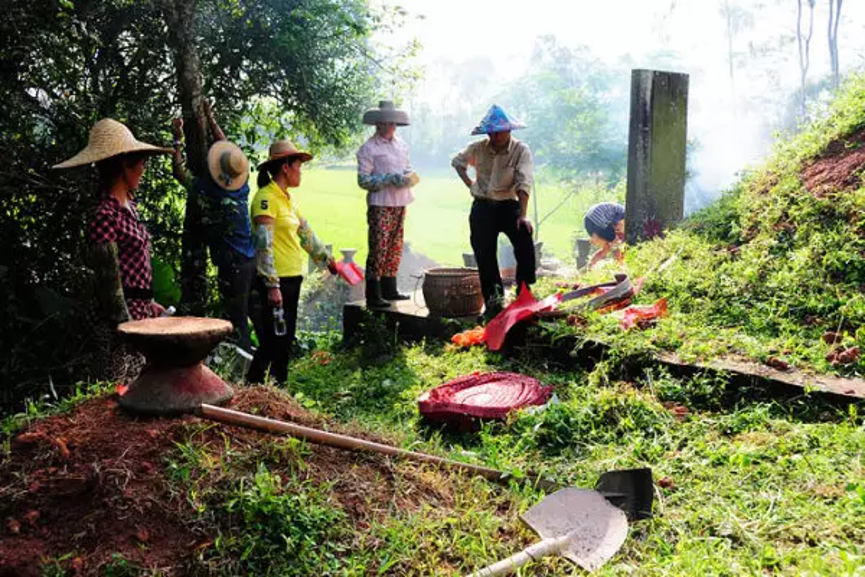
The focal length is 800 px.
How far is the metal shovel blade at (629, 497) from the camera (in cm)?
375.0
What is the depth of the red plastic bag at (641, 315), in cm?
642.2
